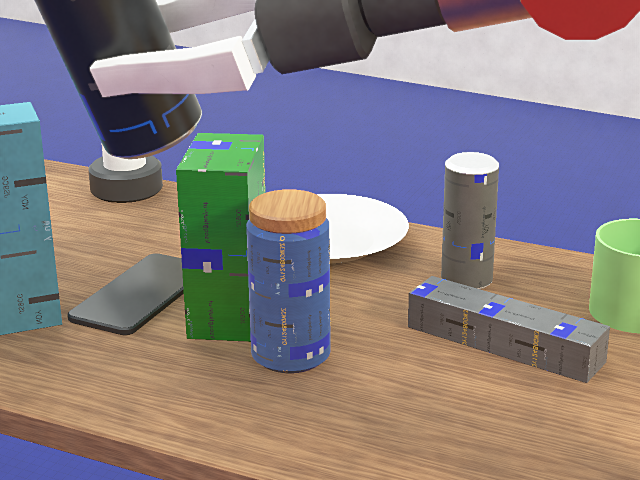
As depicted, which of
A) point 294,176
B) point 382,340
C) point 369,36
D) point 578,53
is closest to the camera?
point 369,36

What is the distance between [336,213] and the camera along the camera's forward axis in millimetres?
1392

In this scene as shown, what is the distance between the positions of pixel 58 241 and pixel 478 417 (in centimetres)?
55.9

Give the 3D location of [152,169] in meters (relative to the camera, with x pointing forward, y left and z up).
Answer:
(1.455, 0.201, 0.085)

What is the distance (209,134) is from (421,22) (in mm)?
520

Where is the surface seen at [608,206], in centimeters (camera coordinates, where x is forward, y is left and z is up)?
(377.1, -89.8, 10.4)

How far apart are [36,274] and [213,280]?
0.172 m

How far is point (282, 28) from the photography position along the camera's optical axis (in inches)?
26.04

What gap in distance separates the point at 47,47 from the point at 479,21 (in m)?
5.073

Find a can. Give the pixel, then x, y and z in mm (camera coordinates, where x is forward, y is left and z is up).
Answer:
(469, 219), at (1194, -147, 20)

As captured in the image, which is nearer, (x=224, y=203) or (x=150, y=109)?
(x=150, y=109)

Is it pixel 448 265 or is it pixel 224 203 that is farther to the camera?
pixel 448 265

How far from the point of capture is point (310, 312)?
3.483 feet

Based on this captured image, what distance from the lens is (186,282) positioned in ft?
3.678

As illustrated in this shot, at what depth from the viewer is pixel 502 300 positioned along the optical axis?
1130 mm

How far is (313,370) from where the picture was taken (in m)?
1.092

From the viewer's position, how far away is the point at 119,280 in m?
1.243

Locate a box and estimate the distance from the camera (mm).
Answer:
(509, 328), 1094 mm

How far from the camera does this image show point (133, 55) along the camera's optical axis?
27.36 inches
